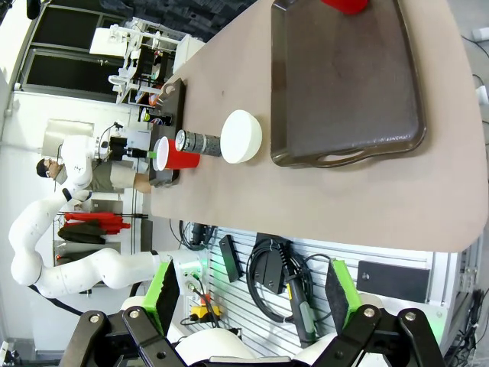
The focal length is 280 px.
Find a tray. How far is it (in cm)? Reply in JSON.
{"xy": [347, 101], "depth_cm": 40.1}
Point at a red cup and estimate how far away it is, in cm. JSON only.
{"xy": [170, 158], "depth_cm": 74.4}
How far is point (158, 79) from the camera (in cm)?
275.9
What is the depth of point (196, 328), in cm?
104.6
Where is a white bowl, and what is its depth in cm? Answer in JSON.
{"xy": [241, 129], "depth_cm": 54.7}
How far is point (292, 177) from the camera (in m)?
0.499
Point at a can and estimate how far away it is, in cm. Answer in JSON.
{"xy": [189, 141], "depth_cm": 63.0}
